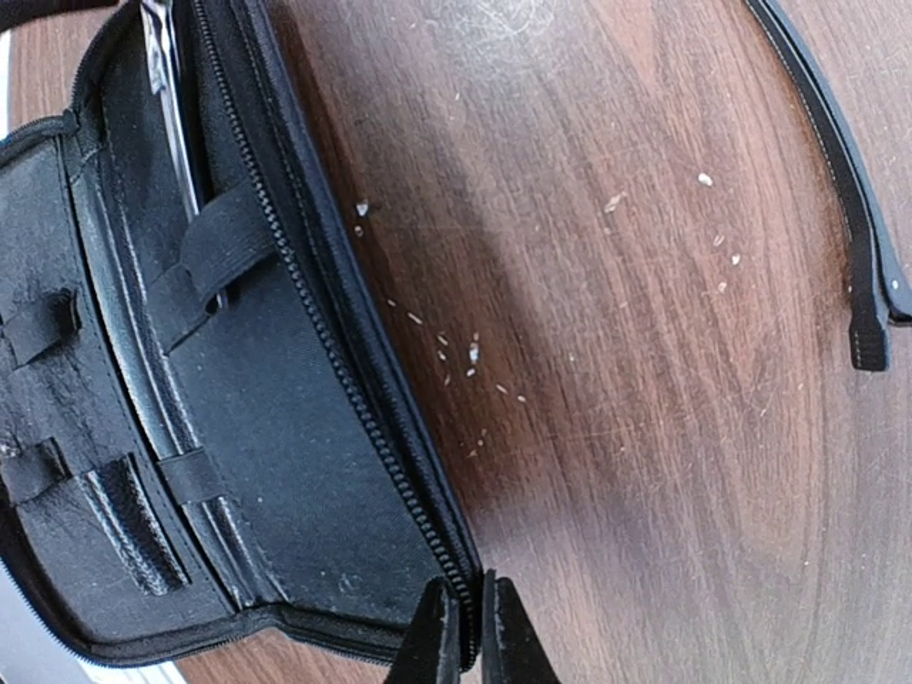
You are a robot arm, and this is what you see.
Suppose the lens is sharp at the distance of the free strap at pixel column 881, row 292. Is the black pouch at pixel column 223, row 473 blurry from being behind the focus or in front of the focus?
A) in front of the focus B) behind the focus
B) behind the focus
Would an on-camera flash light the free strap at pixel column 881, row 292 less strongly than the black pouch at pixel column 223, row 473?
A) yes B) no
B) no
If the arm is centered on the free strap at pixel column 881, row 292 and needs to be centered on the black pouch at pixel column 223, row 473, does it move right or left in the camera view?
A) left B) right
A) left
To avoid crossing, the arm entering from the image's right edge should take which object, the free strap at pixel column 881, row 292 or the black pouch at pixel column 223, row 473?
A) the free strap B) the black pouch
A) the free strap
